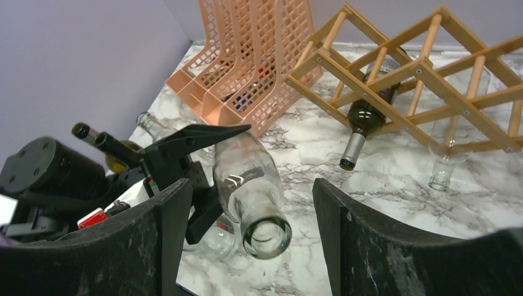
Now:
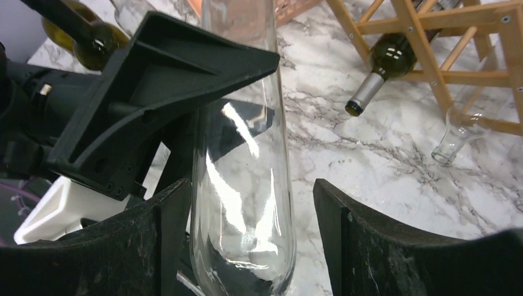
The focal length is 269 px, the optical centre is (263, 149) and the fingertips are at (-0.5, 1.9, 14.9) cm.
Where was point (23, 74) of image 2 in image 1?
[111, 177]
